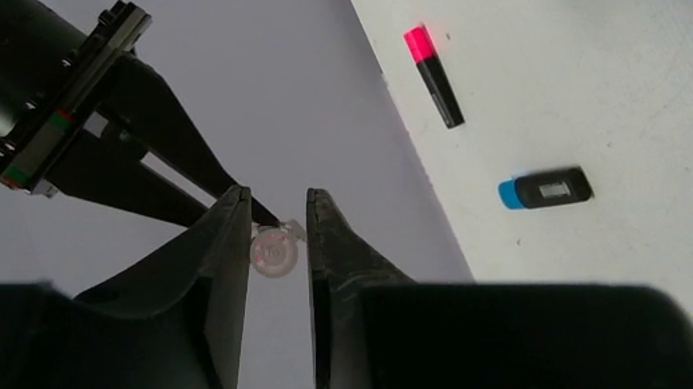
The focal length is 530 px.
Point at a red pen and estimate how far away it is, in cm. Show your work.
Pixel: (418, 38)
Opposite edges: (413, 29), (456, 125)
Span in pixels = sqrt((456 - 413)**2 + (125 - 29)**2) = 105 px
Actual span ~ 10.2 cm
Distance from the camera = focal length * actual span / span in pixels = 530 * 10.2 / 105 = 51.5 cm
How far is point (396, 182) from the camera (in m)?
0.711
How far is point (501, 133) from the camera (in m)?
0.447
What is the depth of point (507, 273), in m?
0.551
